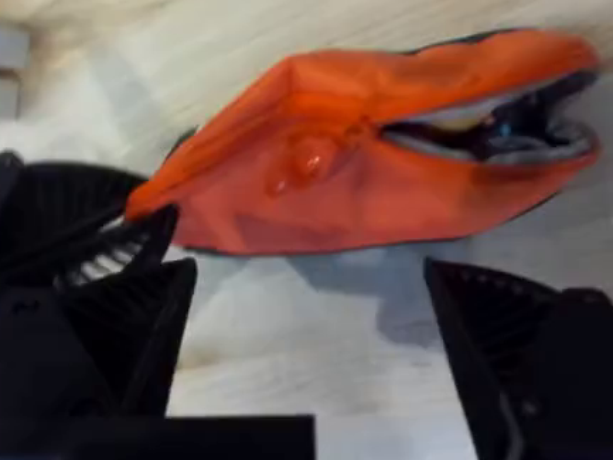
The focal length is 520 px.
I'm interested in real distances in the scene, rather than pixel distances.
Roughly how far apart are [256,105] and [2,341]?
124 millimetres

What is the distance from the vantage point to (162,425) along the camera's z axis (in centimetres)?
9.8

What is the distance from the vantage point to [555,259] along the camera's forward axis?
252 millimetres

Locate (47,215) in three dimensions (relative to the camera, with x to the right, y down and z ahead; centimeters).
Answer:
(-11.2, -0.6, 22.3)

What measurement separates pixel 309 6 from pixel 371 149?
13.4 centimetres

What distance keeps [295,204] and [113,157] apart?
0.607 feet

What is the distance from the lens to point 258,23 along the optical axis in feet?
0.984

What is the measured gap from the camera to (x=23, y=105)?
38.7cm

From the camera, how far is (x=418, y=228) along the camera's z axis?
0.227 meters

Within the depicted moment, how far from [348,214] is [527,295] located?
0.316 ft

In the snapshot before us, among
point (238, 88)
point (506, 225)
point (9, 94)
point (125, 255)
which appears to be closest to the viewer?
point (125, 255)

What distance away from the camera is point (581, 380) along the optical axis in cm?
11.2

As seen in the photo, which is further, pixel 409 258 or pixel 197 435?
pixel 409 258

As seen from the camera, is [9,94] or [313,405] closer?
[313,405]

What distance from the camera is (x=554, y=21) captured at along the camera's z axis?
0.783 ft

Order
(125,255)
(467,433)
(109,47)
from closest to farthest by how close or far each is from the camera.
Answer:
(125,255)
(467,433)
(109,47)

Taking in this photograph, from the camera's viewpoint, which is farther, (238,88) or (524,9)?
(238,88)

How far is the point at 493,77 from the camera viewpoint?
0.177 metres

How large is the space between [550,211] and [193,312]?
0.738 ft

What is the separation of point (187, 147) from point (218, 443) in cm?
15.0

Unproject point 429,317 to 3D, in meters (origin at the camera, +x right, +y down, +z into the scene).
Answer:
(0.067, 0.048, 0.281)

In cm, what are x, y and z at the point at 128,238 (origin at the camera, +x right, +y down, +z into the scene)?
(-8.1, 0.4, 23.4)

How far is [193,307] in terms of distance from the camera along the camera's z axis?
13.61 inches
